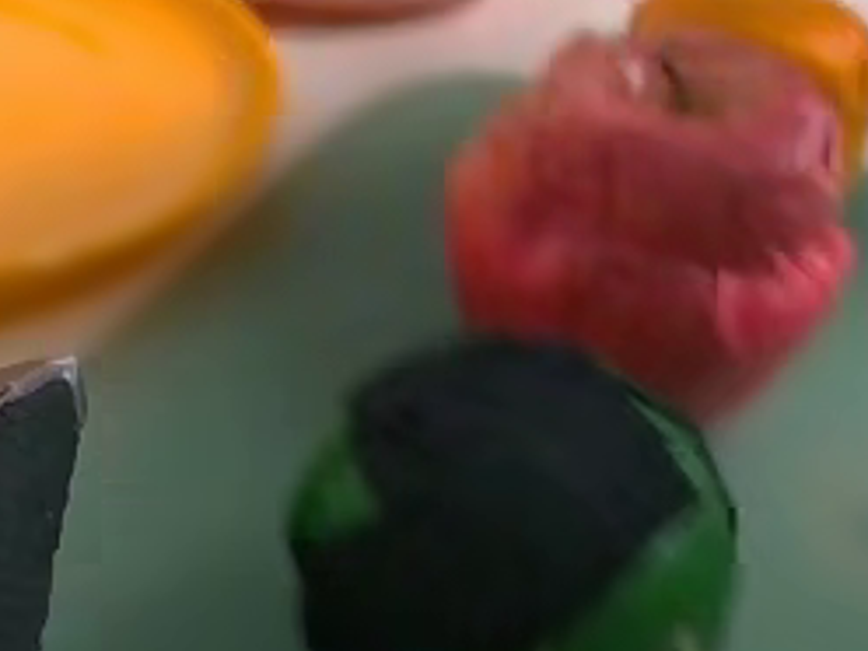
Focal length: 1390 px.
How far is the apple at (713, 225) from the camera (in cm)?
25.5
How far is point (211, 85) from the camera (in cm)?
35.2
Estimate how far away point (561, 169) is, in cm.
24.3
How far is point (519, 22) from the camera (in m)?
0.449
